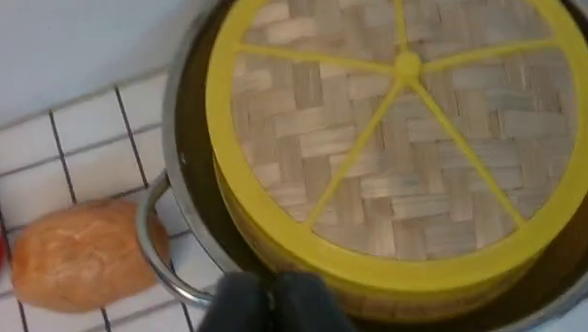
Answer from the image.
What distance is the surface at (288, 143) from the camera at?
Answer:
about 18.0 in
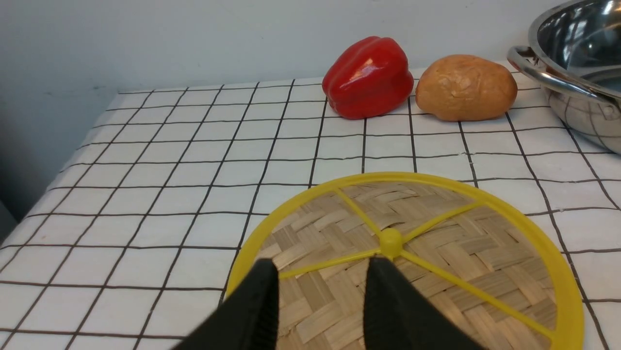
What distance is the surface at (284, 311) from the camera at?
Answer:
about 10.5 in
